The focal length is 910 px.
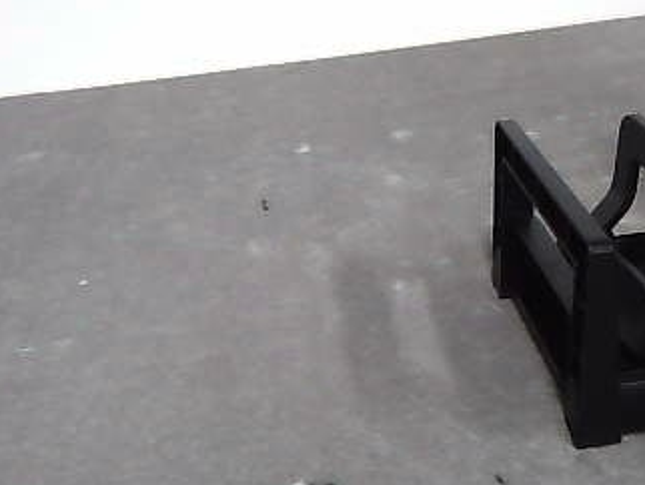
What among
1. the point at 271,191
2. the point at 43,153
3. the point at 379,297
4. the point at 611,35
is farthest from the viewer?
the point at 611,35

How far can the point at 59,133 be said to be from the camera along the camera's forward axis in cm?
69.4

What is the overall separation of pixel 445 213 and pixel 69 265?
20.5cm

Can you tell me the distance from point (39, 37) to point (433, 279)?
0.484 metres

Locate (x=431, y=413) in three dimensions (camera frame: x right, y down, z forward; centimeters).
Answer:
(4.2, 6.5, 34.2)

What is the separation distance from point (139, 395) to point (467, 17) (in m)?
0.540

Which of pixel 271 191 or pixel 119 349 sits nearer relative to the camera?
pixel 119 349

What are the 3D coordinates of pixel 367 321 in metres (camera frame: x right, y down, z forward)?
(0.020, 0.036, 0.407)

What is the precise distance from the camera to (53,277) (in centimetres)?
47.8

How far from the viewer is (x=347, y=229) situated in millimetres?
496

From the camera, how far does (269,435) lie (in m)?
0.340

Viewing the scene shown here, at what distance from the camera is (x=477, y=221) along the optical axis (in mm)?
488

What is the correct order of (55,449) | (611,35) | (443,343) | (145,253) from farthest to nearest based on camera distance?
(611,35)
(145,253)
(443,343)
(55,449)

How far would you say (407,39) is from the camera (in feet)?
2.646

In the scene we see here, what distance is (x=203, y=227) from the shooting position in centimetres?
51.5

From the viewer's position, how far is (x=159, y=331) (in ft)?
1.370

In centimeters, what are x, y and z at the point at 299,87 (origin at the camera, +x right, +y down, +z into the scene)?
(-1.8, -12.2, 73.5)

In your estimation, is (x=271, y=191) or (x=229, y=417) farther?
(x=271, y=191)

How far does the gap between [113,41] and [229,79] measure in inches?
4.09

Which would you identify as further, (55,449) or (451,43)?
(451,43)

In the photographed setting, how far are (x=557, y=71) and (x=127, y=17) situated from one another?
1.153 feet

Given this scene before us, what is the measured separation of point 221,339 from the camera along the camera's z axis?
15.94 inches

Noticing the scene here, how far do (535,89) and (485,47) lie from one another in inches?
4.75
